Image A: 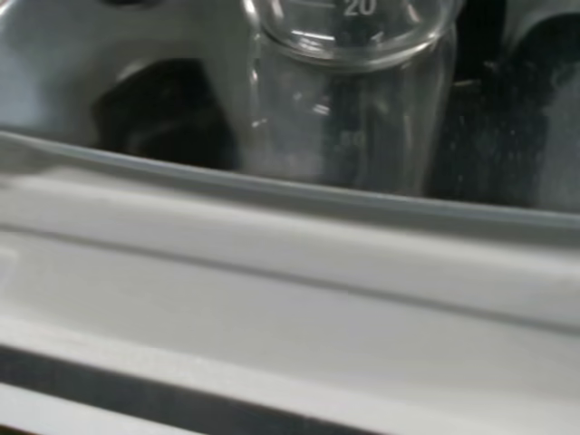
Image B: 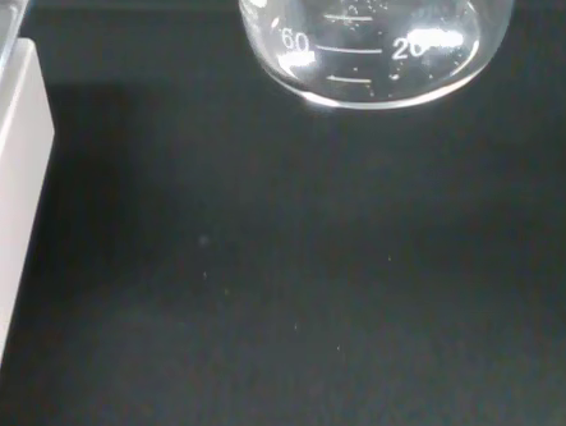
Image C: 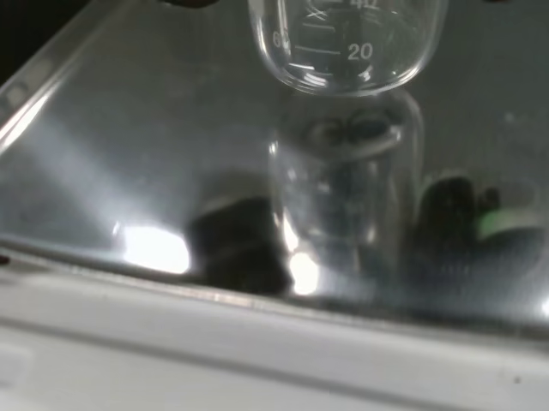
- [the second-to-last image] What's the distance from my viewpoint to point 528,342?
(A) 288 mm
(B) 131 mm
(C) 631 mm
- (A) 288 mm
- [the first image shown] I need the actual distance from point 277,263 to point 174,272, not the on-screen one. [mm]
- 19 mm
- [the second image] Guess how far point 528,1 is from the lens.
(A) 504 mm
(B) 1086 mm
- (A) 504 mm
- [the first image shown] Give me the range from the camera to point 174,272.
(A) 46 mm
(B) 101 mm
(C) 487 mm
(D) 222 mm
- (B) 101 mm
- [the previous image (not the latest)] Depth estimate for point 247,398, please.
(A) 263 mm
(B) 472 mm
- (A) 263 mm
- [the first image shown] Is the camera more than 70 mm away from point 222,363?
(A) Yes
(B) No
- (A) Yes
